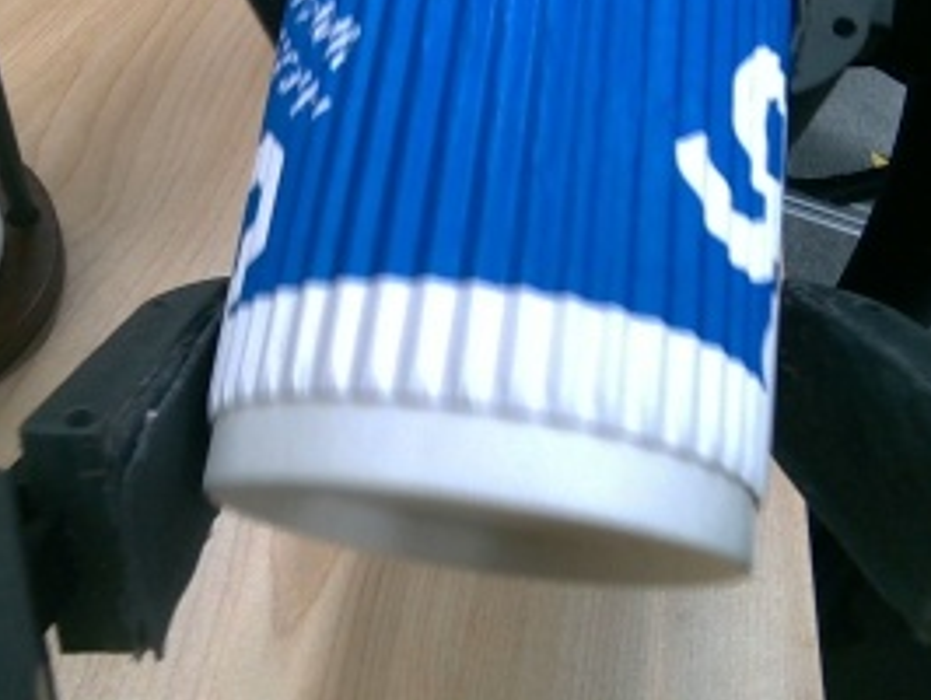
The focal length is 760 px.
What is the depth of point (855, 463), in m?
0.07
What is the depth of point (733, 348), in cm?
6.3
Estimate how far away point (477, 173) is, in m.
0.06
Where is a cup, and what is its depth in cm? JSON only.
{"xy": [491, 379], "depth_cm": 5.6}
